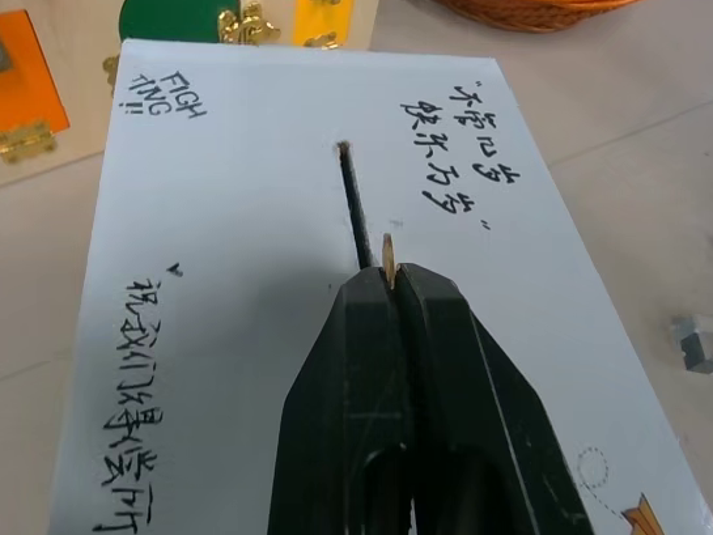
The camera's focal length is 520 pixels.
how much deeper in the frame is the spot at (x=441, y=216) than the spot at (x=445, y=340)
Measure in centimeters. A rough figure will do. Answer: Approximately 6 centimetres.
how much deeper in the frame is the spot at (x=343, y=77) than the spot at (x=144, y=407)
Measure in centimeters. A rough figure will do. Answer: Approximately 6 centimetres.
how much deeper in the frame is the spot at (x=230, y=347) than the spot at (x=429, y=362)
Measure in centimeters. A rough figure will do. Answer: Approximately 3 centimetres.
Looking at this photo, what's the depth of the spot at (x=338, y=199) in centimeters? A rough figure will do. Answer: Approximately 13 centimetres.
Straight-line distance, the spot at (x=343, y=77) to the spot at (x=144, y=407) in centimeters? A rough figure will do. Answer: Approximately 11 centimetres.
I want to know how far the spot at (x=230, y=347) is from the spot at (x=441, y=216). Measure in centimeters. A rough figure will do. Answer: Approximately 6 centimetres.
